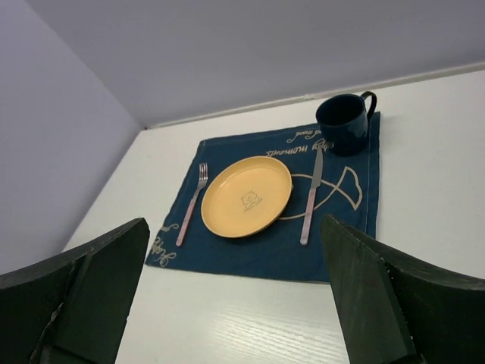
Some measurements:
> Find the true width of the plate.
about 0.197 m
> Give me the direct distance from the blue cloth at (271, 254) to the cup at (351, 136).
about 0.256 m
> Exceeds 0.038 m in width: the cup?
yes
> What depth would a depth sensor at the camera report for the plate?
about 0.620 m
